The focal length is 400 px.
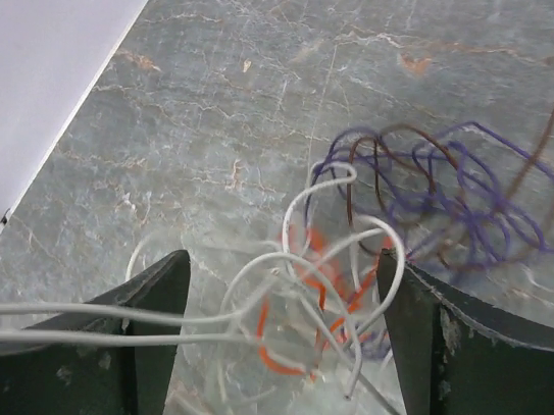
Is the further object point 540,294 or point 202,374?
point 202,374

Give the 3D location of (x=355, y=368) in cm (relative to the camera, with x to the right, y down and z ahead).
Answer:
(4.4, 9.0, 22.0)

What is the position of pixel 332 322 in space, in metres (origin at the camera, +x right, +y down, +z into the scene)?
(0.033, 0.069, 0.235)

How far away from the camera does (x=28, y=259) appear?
39.7 cm

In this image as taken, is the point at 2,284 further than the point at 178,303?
Yes

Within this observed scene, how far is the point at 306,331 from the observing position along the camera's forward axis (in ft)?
0.80

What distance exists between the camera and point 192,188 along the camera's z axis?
308 millimetres

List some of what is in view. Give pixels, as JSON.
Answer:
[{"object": "cables", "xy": [400, 258]}]

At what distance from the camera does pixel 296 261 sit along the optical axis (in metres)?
0.25

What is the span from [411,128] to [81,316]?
20.3cm

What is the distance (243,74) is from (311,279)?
163 millimetres

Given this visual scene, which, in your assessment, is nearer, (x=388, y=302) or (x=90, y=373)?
(x=90, y=373)

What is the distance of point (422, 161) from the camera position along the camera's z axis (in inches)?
8.93

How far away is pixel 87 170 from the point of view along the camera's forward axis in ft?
1.23

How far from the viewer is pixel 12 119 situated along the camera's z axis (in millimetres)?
442

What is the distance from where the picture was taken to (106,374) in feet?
0.27

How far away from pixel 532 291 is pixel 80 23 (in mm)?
466

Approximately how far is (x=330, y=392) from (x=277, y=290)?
6.9cm
